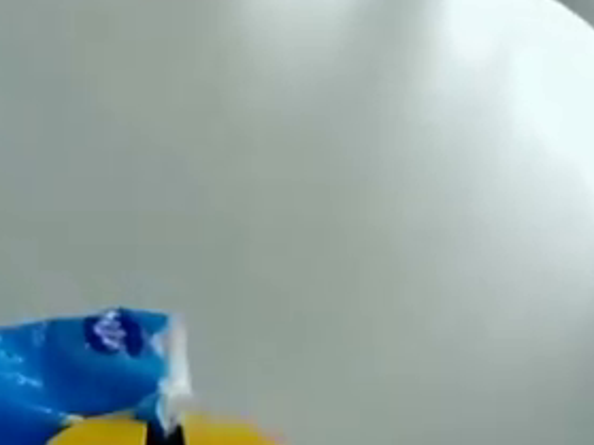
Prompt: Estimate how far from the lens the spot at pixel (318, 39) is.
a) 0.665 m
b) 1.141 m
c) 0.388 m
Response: c

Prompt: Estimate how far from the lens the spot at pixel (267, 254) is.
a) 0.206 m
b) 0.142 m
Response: a

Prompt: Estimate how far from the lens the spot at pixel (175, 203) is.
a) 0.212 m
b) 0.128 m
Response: a

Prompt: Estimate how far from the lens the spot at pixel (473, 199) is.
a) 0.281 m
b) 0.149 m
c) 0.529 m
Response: a

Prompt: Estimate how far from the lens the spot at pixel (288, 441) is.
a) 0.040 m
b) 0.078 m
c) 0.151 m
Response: c

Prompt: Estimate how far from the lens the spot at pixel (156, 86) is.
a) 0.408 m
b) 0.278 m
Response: b

